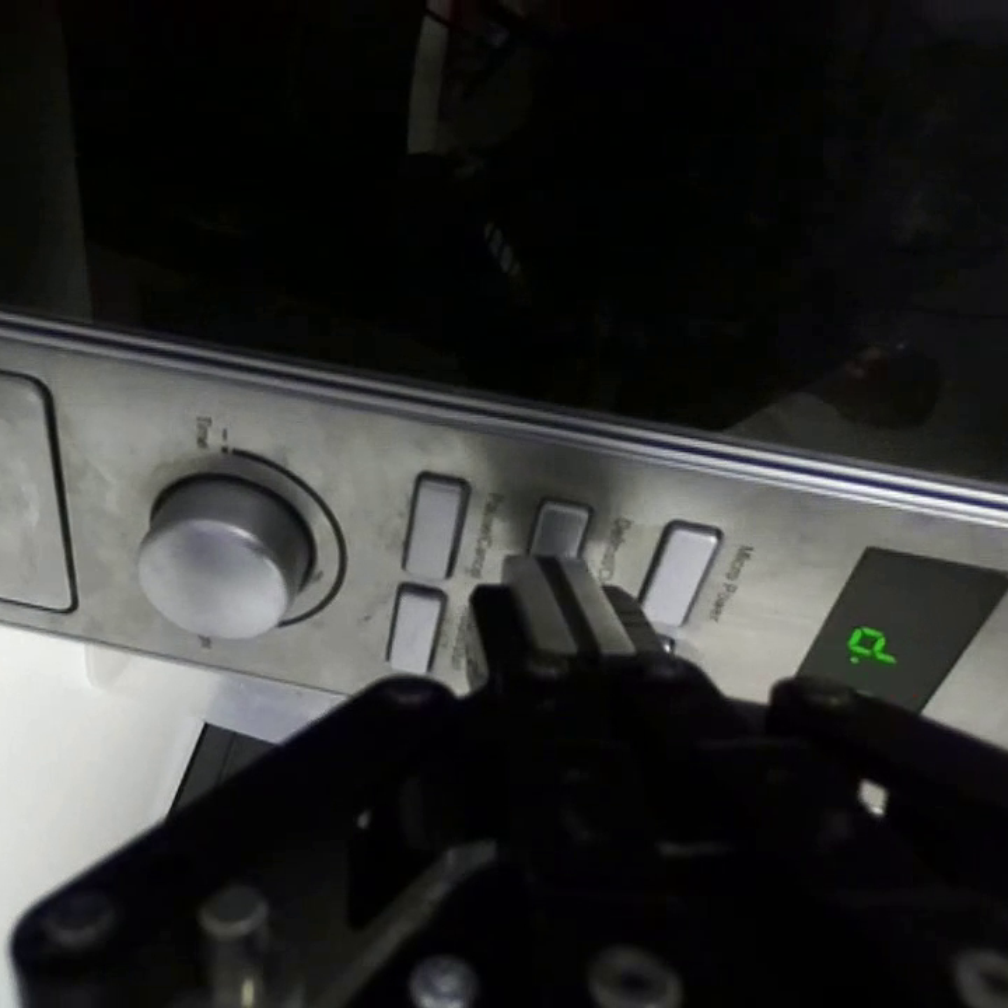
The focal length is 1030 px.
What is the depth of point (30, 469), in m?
0.197
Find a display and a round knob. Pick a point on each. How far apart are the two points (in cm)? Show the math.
Display: pixel (913, 606), depth: about 17.4 cm
Round knob: pixel (228, 543), depth: about 18.5 cm
Difference in the image plane: about 11.8 cm
Depth difference = 18.5 - 17.4 = 1.1 cm
Total distance = sqrt(difference in the image plane^2 + depth difference^2) = sqrt(11.8^2 + 1.1^2) = 11.9 cm
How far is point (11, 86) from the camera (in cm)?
15.0
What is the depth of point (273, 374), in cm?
17.3
